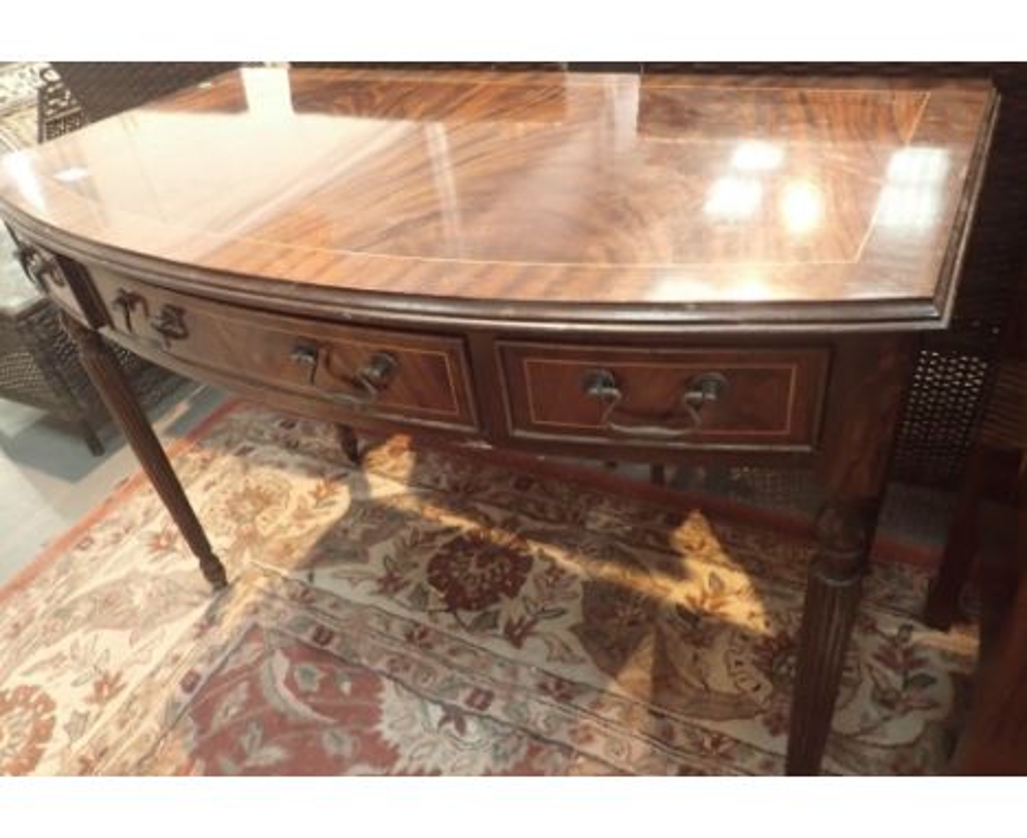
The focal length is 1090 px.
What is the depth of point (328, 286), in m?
1.180
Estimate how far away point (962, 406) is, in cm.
178.6
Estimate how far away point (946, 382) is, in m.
1.766
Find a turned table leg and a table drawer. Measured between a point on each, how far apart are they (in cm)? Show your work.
Turned table leg: pixel (843, 529), depth: about 121.8 cm
Table drawer: pixel (299, 354), depth: about 127.9 cm
Offset across the image: about 64.9 cm
Depth offset = 127.9 - 121.8 = 6.1 cm
Total distance = sqrt(offset across the image^2 + depth offset^2) = sqrt(64.9^2 + 6.1^2) = 65.2 cm
